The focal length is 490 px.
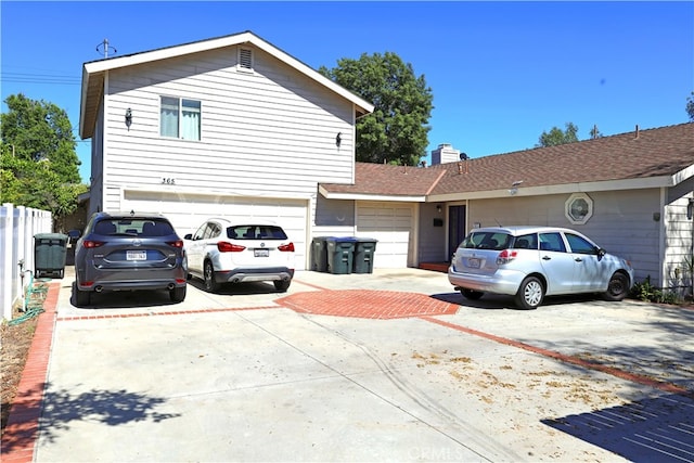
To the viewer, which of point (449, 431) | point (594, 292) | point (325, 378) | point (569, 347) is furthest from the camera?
point (594, 292)

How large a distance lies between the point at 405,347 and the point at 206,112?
34.7ft

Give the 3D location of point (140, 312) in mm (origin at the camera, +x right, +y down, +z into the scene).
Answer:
(-3515, 1384, 8414)

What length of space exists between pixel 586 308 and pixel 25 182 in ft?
83.9

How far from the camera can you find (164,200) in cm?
1388

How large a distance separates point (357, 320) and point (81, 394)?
452cm

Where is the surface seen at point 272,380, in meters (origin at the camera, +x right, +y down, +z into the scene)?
(-0.76, 1.52, 5.07)

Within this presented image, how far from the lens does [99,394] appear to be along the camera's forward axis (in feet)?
15.0

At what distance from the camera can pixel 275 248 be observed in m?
10.4

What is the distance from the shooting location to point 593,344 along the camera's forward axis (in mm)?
6930

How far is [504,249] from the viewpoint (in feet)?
30.3

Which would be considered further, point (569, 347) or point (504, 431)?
point (569, 347)

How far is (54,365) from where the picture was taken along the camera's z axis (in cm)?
537

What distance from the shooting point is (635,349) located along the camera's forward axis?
6.67m

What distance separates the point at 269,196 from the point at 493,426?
1209 cm

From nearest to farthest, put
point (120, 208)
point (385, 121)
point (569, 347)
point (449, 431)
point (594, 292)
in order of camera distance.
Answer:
point (449, 431) < point (569, 347) < point (594, 292) < point (120, 208) < point (385, 121)

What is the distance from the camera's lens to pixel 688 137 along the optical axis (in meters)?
12.7

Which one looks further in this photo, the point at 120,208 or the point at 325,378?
the point at 120,208

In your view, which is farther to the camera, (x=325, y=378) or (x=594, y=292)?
(x=594, y=292)

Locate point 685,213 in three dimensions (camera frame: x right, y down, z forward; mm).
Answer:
(7865, -428, 11477)

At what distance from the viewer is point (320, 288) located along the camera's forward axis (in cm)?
1181

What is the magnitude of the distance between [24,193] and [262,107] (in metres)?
14.8

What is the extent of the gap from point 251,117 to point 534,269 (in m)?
9.60
